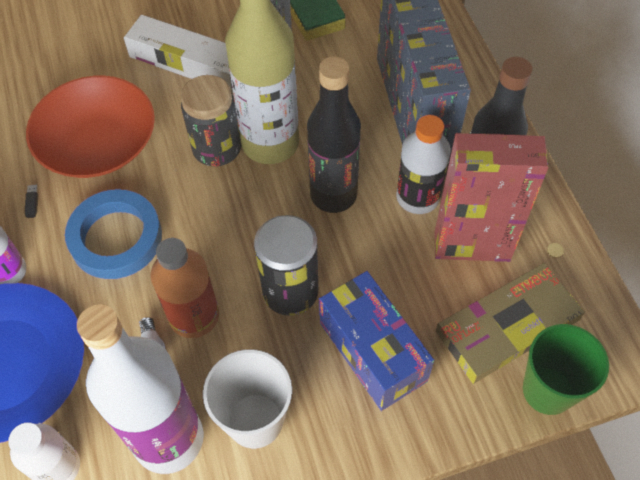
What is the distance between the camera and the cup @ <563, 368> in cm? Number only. 88.2
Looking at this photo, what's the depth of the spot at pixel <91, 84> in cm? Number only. 107.3
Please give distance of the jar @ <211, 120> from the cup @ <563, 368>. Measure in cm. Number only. 49.2
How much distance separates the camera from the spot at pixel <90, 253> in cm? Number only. 95.0
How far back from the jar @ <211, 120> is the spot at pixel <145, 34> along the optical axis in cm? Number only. 14.5
